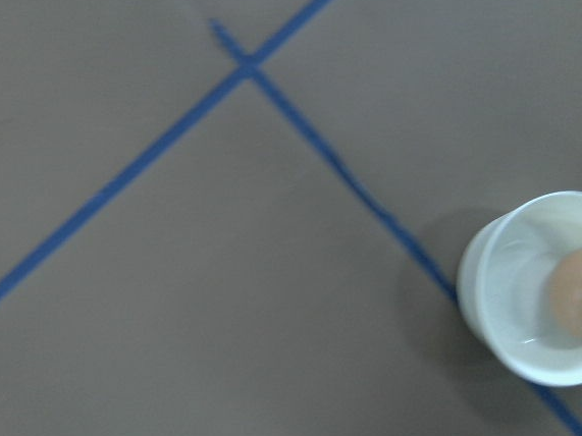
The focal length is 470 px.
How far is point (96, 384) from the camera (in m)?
0.31
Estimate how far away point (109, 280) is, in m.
0.31
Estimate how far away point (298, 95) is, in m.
0.33
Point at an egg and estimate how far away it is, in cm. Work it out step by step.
Location: (565, 287)
Edges: (565, 257), (565, 329)
Size in pixels = 329 - 257 = 72 px
Real size ≈ 5.1 cm
Depth = focal length * real size / size in pixels = 470 * 5.1 / 72 = 33.3 cm
